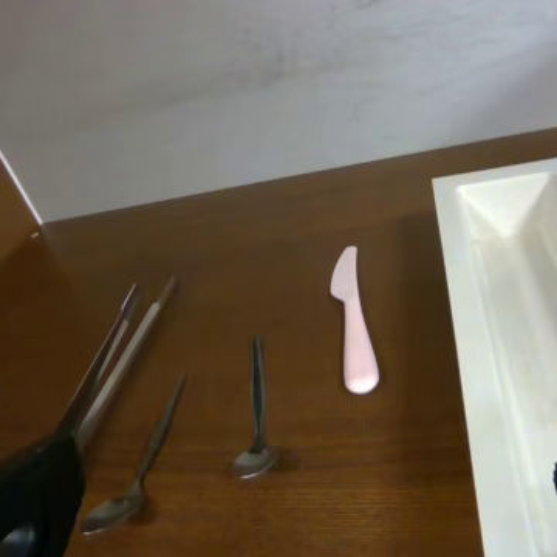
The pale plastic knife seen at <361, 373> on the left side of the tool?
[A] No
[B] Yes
A
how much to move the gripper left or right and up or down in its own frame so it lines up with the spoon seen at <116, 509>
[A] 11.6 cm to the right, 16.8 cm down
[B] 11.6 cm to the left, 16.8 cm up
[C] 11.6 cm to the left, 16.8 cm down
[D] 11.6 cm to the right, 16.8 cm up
C
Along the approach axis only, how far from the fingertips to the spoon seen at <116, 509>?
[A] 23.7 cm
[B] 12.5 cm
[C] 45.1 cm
B
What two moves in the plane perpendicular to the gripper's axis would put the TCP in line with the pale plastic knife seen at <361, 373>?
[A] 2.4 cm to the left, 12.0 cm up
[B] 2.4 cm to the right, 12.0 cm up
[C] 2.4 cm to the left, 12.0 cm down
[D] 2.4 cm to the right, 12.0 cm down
D
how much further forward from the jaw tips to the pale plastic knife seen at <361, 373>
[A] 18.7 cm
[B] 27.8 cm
A
